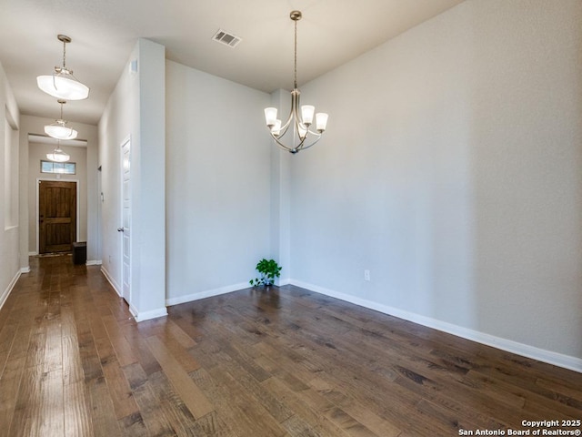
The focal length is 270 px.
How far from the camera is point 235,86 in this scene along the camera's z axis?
4266mm

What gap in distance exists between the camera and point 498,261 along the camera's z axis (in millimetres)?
2486

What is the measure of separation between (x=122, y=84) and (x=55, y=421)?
13.0 ft

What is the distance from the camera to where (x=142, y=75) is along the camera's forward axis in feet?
10.2

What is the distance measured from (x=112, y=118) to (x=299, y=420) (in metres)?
5.09

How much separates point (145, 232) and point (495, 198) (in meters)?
3.61

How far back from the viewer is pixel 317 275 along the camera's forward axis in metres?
4.21

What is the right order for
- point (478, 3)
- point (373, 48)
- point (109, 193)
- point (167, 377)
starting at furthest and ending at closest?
1. point (109, 193)
2. point (373, 48)
3. point (478, 3)
4. point (167, 377)

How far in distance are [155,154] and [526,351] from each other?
4.17 metres

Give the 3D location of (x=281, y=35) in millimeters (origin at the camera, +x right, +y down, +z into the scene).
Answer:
(-108, -2058, 3098)

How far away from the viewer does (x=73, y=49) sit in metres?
3.28

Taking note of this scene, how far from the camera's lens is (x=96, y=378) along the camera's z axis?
207 cm

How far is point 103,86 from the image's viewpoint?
4.29 m

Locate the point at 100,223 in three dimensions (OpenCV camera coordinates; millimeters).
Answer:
(-4438, 117, 6395)

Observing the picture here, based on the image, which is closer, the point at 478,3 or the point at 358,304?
the point at 478,3

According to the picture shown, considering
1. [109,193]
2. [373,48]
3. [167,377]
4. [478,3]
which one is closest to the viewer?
[167,377]

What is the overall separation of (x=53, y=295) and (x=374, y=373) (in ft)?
15.1

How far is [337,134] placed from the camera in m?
3.85

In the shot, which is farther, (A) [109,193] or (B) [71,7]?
(A) [109,193]

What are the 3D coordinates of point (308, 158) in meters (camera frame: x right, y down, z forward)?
(0.28, -0.93, 4.30)

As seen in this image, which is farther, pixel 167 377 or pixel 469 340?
pixel 469 340

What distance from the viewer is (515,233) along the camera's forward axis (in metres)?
2.40

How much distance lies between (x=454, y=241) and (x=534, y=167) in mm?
897
